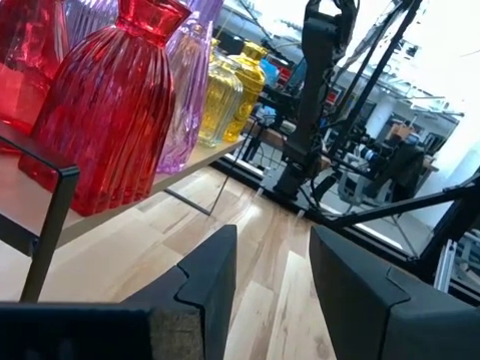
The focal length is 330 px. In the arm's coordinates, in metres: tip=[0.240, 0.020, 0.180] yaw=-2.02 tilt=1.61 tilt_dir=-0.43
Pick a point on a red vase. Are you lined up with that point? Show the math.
Red vase: at (107, 110)
Spot straight below the gripper: below the image
Gap right in the image ≈ -0.086 m
Gap up in the image ≈ 0.058 m
Image right, in the arm's axes = (cos(yaw), sin(yaw)) = (cos(-2.02), sin(-2.02)) = (-0.434, -0.901)
Image up, in the arm's axes = (-sin(yaw), cos(yaw)) = (0.901, -0.434)
Move = gap right × image right + gap up × image up = -0.086 × (-0.434, -0.901) + 0.058 × (0.901, -0.434) = (0.090, 0.052) m
New position = tip + move = (0.240, 0.020) + (0.090, 0.052) = (0.330, 0.072) m
Distance to move = √(0.090² + 0.052²) = 0.104 m
Lined up (within 0.02 m)? 0.104 ≥ 0.02, so no
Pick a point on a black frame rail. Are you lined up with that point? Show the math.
Black frame rail: at (36, 245)
Spot straight below the gripper: below the image
Gap right in the image ≈ -0.084 m
Gap up in the image ≈ 0.022 m
Image right, in the arm's axes = (cos(yaw), sin(yaw)) = (cos(-2.02), sin(-2.02)) = (-0.434, -0.901)
Image up, in the arm's axes = (-sin(yaw), cos(yaw)) = (0.901, -0.434)
Move = gap right × image right + gap up × image up = -0.084 × (-0.434, -0.901) + 0.022 × (0.901, -0.434) = (0.056, 0.066) m
New position = tip + move = (0.240, 0.020) + (0.056, 0.066) = (0.296, 0.086) m
Distance to move = √(0.056² + 0.066²) = 0.087 m
Lined up (within 0.02 m)? 0.087 ≥ 0.02, so no
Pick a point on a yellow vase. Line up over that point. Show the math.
Yellow vase: at (250, 73)
Spot straight below the gripper: below the image
Gap right in the image ≈ -0.035 m
Gap up in the image ≈ 0.319 m
Image right, in the arm's axes = (cos(yaw), sin(yaw)) = (cos(-2.02), sin(-2.02)) = (-0.434, -0.901)
Image up, in the arm's axes = (-sin(yaw), cos(yaw)) = (0.901, -0.434)
Move = gap right × image right + gap up × image up = -0.035 × (-0.434, -0.901) + 0.319 × (0.901, -0.434) = (0.303, -0.107) m
New position = tip + move = (0.240, 0.020) + (0.303, -0.107) = (0.543, -0.087) m
Distance to move = √(0.303² + (-0.107)²) = 0.321 m
Lined up already (within 0.02 m)? 0.321 ≥ 0.02, so no
